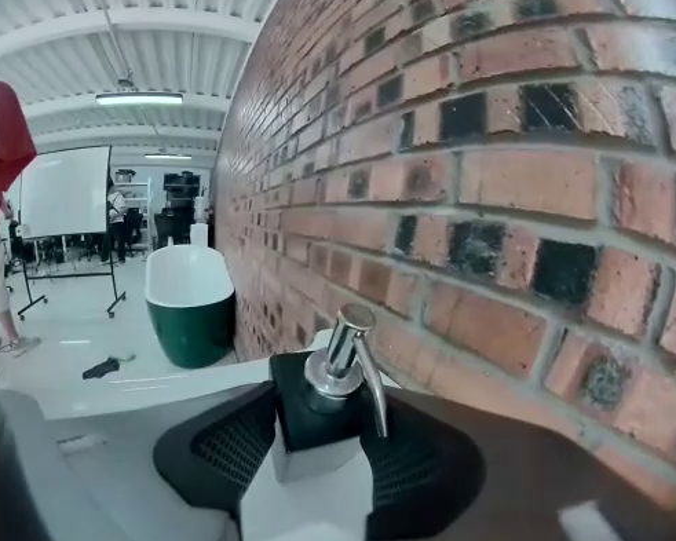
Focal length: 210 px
Input: Estimate depth: the dispenser at (315, 412).
Output: The depth is 82 mm.
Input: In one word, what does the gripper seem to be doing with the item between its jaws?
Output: Gripping
Input: What's the depth to point (401, 386)?
Output: Roughly 231 mm.
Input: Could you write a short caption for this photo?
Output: A gripper holds a pump-topped bottle beside a brick wall, with a green and white bathtub in the room beyond.
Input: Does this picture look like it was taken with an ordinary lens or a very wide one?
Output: It looks like a very wide, fisheye-style lens, since straight lines bend noticeably across the view.
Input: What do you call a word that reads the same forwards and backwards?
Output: It is called a palindrome, like the word "level".
